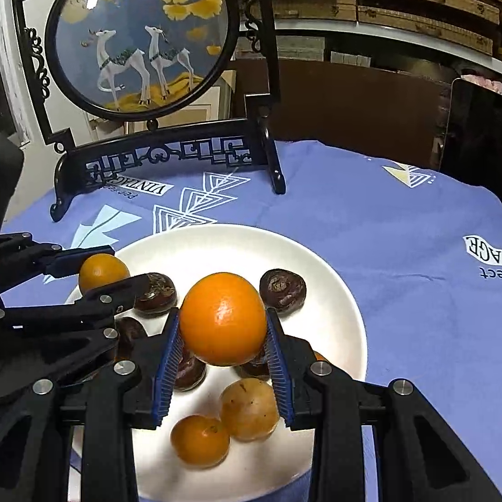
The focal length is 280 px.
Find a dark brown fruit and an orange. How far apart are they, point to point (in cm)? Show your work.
Dark brown fruit: at (281, 287), depth: about 23.1 cm
Orange: at (223, 325), depth: about 9.9 cm
Difference in the image plane: about 4.9 cm
Depth difference = 23.1 - 9.9 = 13.2 cm
Straight-line distance = sqrt(difference in the image plane^2 + depth difference^2) = sqrt(4.9^2 + 13.2^2) = 14.1 cm
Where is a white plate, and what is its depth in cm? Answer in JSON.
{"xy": [188, 254], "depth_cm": 29.1}
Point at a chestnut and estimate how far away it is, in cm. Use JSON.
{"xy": [190, 371], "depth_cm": 18.4}
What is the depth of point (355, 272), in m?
0.266
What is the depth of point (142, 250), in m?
0.283
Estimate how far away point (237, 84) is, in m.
1.060
